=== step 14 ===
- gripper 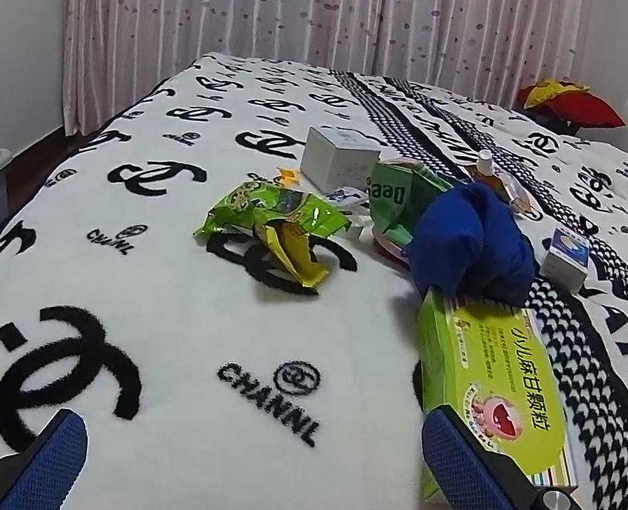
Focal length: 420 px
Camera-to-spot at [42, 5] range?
roughly 1535 millimetres
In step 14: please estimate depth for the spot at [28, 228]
roughly 328 millimetres
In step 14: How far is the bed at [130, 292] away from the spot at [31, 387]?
roughly 100 millimetres
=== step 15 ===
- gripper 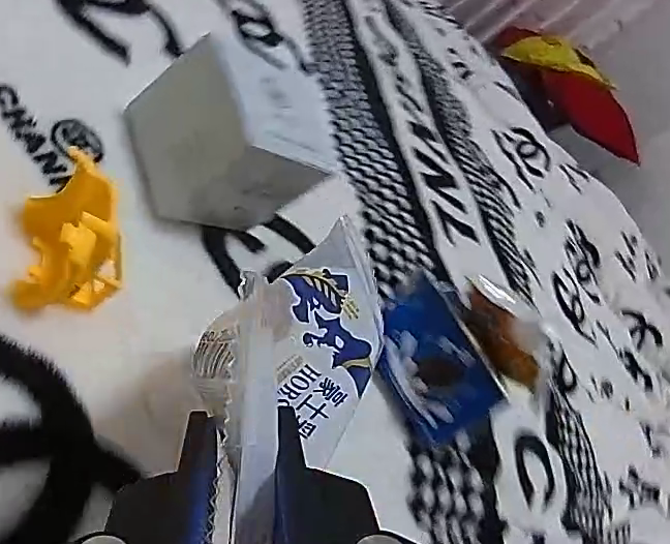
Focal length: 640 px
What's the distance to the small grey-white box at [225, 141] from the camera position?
roughly 248 millimetres
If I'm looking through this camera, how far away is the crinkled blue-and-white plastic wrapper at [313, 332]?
roughly 165 millimetres
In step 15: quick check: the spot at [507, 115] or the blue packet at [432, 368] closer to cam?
the blue packet at [432, 368]
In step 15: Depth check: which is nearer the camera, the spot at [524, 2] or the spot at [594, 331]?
the spot at [594, 331]
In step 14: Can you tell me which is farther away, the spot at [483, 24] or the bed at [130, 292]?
the spot at [483, 24]
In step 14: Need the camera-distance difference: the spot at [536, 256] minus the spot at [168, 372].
roughly 231 millimetres
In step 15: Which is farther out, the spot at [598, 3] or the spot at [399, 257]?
the spot at [598, 3]
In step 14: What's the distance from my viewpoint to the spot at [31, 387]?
roughly 192 millimetres
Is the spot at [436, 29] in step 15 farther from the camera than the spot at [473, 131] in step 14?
yes
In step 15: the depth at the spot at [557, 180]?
roughly 1131 millimetres
